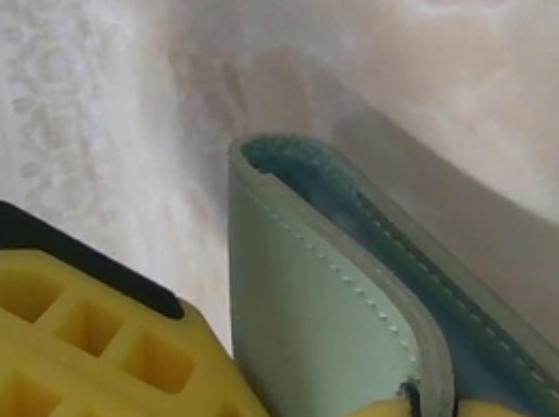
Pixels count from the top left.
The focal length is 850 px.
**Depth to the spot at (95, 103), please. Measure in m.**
0.295

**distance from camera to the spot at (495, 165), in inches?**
3.9

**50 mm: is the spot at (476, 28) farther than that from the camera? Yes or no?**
Yes

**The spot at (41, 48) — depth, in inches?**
14.4

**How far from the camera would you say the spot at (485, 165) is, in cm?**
10.2

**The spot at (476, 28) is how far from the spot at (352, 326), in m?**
0.041

